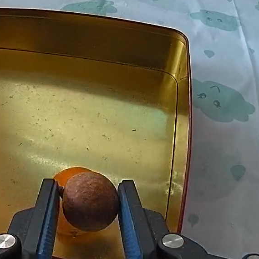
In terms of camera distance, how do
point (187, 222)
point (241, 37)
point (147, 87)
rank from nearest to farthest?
point (187, 222)
point (147, 87)
point (241, 37)

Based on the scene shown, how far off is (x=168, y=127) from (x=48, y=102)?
9.6cm

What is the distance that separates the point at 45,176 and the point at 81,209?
8.7 centimetres

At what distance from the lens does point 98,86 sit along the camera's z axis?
23.1 cm

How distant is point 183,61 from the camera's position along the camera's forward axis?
206mm

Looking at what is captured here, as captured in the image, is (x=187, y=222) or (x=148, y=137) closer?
(x=187, y=222)

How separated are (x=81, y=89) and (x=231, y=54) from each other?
161 millimetres

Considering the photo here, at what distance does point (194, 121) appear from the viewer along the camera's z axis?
0.221 metres

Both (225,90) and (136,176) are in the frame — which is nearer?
(136,176)

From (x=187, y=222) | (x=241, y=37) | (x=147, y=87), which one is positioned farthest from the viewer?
(x=241, y=37)

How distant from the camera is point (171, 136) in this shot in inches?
8.31

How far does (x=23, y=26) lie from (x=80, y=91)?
79 millimetres

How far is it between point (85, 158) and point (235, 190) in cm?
11.0

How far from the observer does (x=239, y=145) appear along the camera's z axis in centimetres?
21.2

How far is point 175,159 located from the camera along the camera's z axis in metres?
0.197

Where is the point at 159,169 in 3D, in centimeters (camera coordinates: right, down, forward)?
(2.1, 2.8, 19.4)

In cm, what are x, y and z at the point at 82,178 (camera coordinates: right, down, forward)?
(-1.9, 2.0, 11.1)

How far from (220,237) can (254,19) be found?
0.282 m

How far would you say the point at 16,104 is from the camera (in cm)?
21.3

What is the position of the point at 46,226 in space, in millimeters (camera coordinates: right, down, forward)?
(-27, 32, 86)

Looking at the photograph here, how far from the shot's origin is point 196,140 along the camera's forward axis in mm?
211

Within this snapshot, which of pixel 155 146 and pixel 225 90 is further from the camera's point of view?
pixel 225 90

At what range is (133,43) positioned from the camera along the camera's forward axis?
225mm
